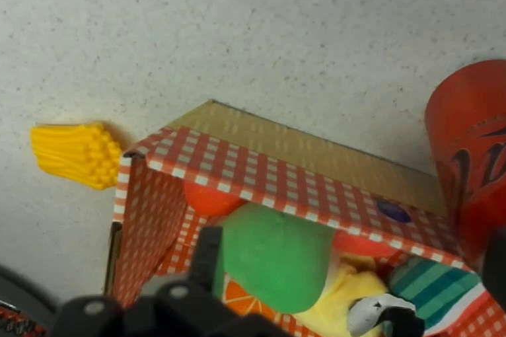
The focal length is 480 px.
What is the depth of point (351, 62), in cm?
27.8
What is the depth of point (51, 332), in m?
0.101
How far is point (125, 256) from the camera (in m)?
0.272
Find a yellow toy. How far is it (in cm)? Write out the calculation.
Location: (76, 150)
Endpoints: (74, 125), (78, 182)
Span in the image = sqrt((78 - 74)^2 + (182 - 125)^2) = 57 px
True span ≈ 4.0 cm
Depth = focal length * true span / span in the image = 480 * 4.0 / 57 = 33.7 cm
